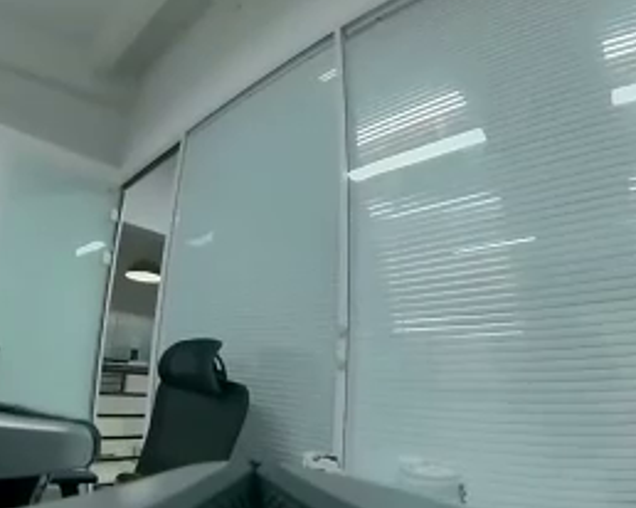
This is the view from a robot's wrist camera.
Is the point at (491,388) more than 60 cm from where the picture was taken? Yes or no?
Yes
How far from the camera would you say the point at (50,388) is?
Approximately 192.7 cm
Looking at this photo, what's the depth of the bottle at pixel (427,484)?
Approximately 43.2 cm
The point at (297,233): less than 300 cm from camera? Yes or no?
Yes
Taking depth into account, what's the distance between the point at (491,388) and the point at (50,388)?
Approximately 244.4 cm
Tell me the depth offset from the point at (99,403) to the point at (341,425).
Approximately -118.3 cm
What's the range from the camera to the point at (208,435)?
Approximately 97.6 cm
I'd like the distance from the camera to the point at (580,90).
Approximately 84.9 cm
